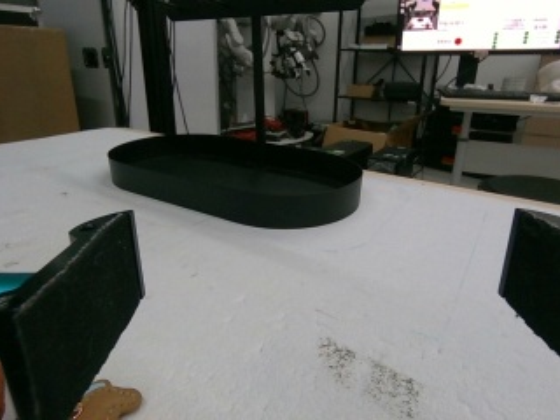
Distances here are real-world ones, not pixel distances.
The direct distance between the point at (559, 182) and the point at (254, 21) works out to 113.4 cm.
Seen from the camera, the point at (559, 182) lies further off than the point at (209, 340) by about 93.6 cm.
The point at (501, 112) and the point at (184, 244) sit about 139.0 cm from each other.
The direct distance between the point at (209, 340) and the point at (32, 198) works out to 28.9 cm.
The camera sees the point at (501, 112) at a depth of 132.4 cm.
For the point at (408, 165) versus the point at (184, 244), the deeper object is the point at (408, 165).
